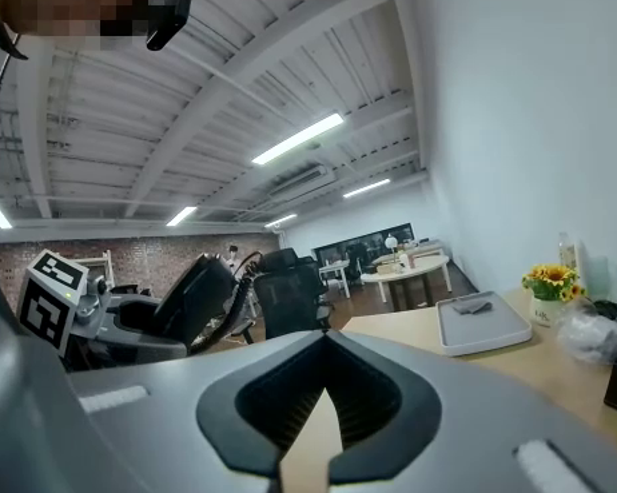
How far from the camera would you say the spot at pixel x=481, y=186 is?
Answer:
Roughly 47.6 inches
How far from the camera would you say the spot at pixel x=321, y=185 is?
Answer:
Roughly 153.9 inches
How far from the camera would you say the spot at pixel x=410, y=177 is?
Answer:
Roughly 156.9 inches
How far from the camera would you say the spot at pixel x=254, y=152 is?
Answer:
Roughly 122.9 inches
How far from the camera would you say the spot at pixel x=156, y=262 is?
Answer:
Roughly 165.4 inches
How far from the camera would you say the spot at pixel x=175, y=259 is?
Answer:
Roughly 180.8 inches
